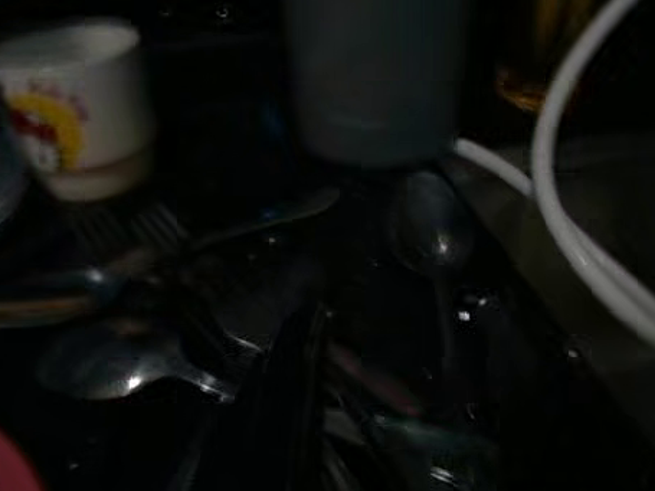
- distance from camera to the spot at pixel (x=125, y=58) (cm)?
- 31.3 cm
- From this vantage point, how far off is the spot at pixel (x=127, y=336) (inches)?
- 9.3 in
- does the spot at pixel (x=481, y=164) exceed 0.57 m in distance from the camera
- No
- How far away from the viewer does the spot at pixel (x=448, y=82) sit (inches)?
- 13.1 in
